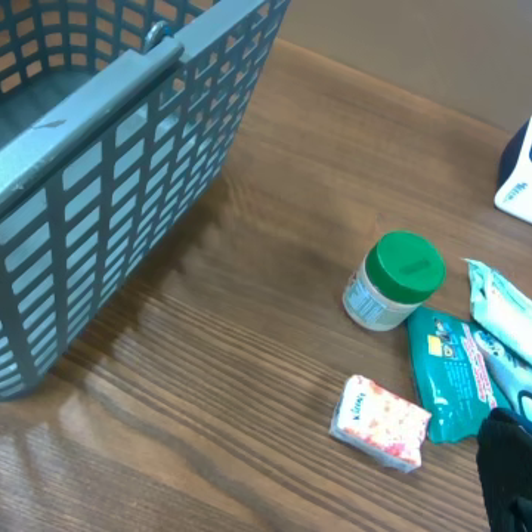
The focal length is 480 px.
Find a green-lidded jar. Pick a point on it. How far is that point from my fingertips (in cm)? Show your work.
Where the fingertips would meet: pixel (229, 436), depth ≈ 9.5 cm
Green-lidded jar: pixel (399, 275), depth ≈ 41.1 cm
Ahead = object depth − fingertip depth = 41.1 − 9.5 = 31.6 cm
Right of the fingertips ≈ 14.3 cm
Down from the fingertips ≈ -2.6 cm
Straight-line distance = √(ahead² + right² + down²) = √(31.6² + 14.3² + (-2.6)²) = 34.8 cm
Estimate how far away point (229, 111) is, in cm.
36.2
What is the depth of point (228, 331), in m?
0.443
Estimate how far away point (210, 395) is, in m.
0.407
